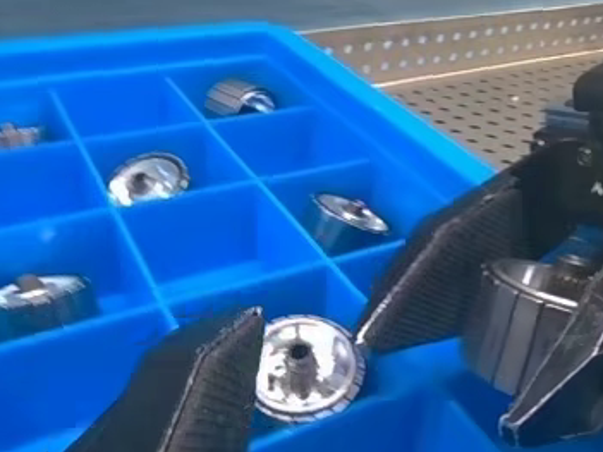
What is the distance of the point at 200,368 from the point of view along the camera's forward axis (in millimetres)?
83

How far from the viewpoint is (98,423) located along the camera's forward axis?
7.3 centimetres

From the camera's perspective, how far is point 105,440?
0.070 meters

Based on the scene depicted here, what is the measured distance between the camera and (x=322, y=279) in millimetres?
222

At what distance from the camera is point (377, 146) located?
0.284m

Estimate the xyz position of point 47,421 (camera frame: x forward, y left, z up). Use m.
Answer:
(0.195, 0.071, -0.055)

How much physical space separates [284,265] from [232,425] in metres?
0.164

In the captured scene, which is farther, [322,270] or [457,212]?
[322,270]

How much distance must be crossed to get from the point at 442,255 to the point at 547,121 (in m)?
0.048

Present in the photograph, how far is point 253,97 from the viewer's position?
0.343 metres

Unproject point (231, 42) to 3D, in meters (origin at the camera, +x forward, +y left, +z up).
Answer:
(0.353, 0.034, 0.092)

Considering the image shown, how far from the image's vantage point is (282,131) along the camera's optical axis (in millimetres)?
318

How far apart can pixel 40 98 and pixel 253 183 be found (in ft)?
0.395

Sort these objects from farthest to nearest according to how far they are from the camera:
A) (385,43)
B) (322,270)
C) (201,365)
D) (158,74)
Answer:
(385,43), (158,74), (322,270), (201,365)

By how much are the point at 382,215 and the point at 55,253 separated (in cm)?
12.4

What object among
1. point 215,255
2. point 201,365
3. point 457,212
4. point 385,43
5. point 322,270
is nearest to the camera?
point 201,365

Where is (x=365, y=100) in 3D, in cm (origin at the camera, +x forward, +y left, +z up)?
(29.5, -2.8, 5.4)

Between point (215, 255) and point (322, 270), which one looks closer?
point (322, 270)

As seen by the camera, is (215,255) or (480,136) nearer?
(215,255)

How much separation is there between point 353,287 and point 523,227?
0.061 meters

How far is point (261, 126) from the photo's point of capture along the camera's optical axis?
31.3cm

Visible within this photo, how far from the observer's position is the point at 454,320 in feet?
0.535
